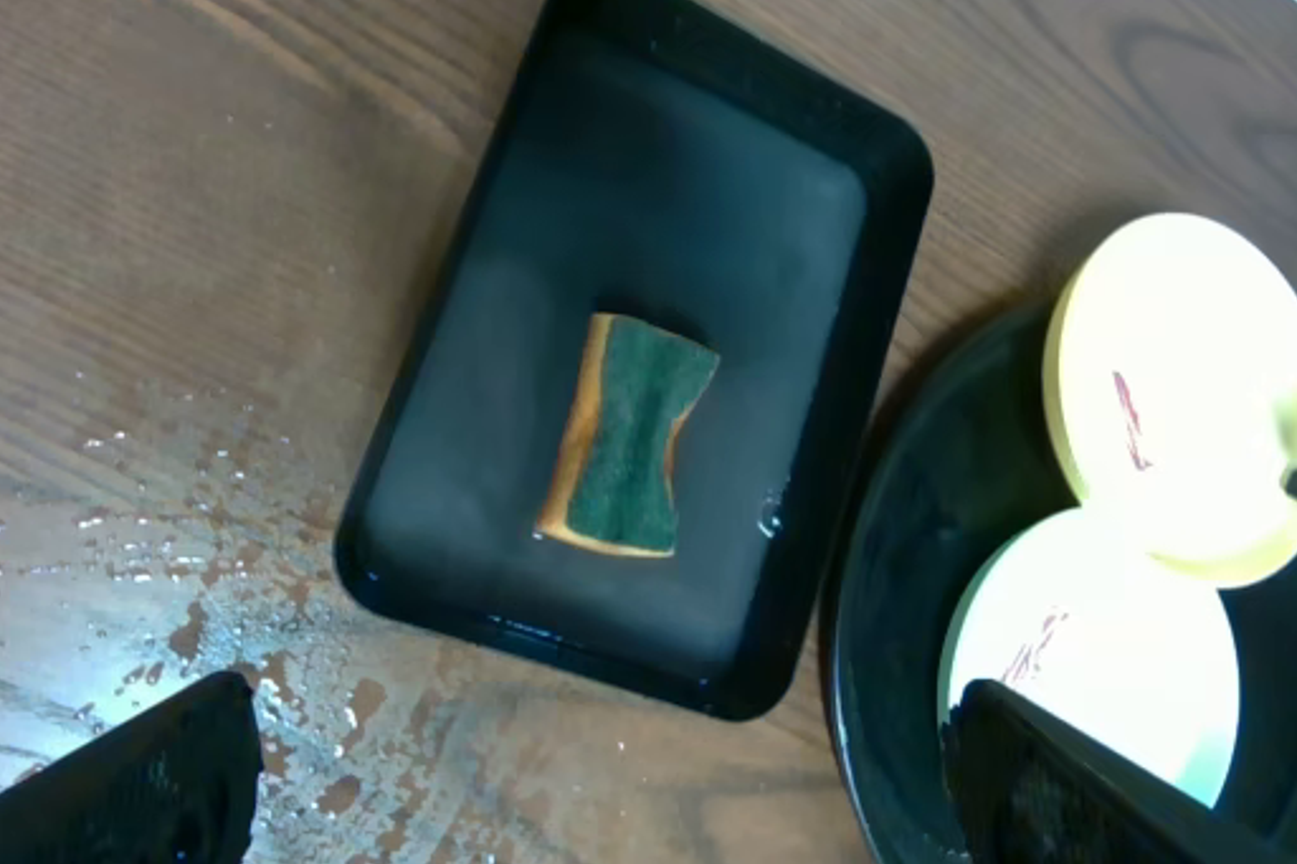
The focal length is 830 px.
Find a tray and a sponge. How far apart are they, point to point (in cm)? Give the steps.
Tray: pixel (702, 196), depth ≈ 37.3 cm
Sponge: pixel (644, 366), depth ≈ 32.7 cm
Offset in the image plane ≈ 8.5 cm
Depth offset = 37.3 − 32.7 = 4.6 cm
Straight-line distance = √(offset in the image plane² + depth offset²) = √(8.5² + 4.6²) = 9.7 cm
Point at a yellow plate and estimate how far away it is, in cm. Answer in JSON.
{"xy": [1186, 376], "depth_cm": 43.1}
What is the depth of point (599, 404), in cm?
32.4
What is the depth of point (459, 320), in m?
0.336
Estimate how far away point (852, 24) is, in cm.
40.6
